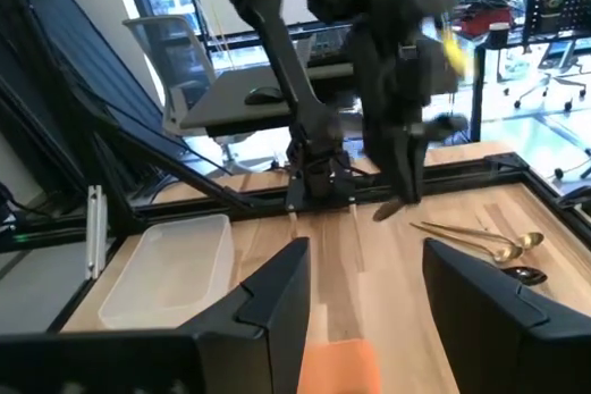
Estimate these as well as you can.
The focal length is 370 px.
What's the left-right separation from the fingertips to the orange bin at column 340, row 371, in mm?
Measured sideways from the fingers, the position of the orange bin is 12 millimetres left.
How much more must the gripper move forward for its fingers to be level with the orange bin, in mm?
The gripper's remaining advance to be level with the orange bin is 196 millimetres.
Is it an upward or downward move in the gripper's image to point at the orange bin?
For pointing at the orange bin, the required shift in the wrist image is down.
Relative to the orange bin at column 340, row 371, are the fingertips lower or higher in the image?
In the image, the fingertips appear higher than the orange bin at column 340, row 371.
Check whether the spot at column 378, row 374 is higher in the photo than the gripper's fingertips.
No.
